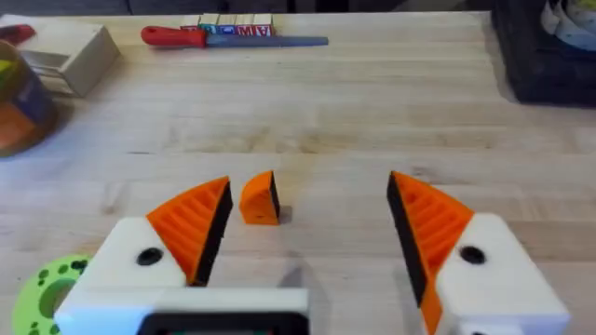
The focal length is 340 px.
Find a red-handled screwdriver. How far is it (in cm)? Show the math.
Position in the image: (160, 36)
Opposite edges: (140, 35), (312, 46)
Size in pixels = √((312 − 140)² + (46 − 35)²) = 172 px
True size ≈ 28.3 cm
Depth = focal length × true size / size in pixels = 340 × 28.3 / 172 = 55.9 cm
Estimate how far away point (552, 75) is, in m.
0.437
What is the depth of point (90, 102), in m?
0.512
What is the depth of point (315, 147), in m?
0.452
